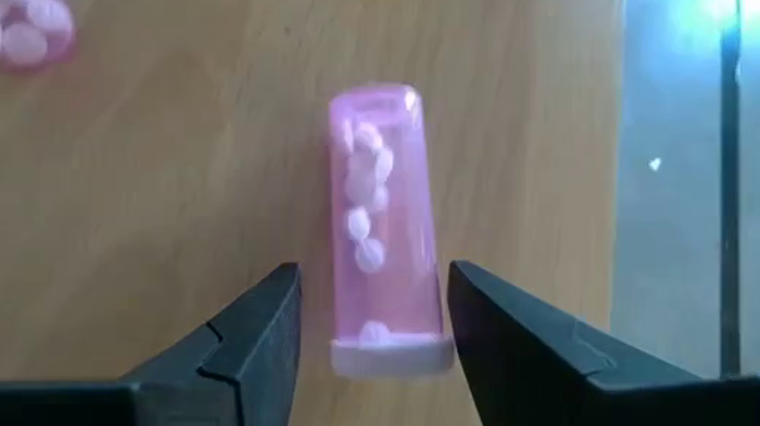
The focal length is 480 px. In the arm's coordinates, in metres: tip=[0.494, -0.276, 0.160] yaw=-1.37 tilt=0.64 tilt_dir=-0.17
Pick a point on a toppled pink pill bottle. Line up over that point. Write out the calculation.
Toppled pink pill bottle: at (375, 221)
Spot straight below the gripper: (383, 279)
Error right in the image ≈ -0.003 m
Error up in the image ≈ 0.013 m
Image right, in the arm's axes = (cos(yaw), sin(yaw)) = (cos(-1.37), sin(-1.37)) = (0.199, -0.980)
Image up, in the arm's axes = (-sin(yaw), cos(yaw)) = (0.980, 0.199)
Move = error right · image right + error up · image up = -0.003 · (0.199, -0.980) + 0.013 · (0.980, 0.199) = (0.012, 0.006) m
New position = tip + move = (0.494, -0.276) + (0.012, 0.006) = (0.506, -0.270) m
Distance to move = √(0.012² + 0.006²) = 0.013 m
Lined up before moving (within 0.02 m)? 0.013 < 0.02, so yes
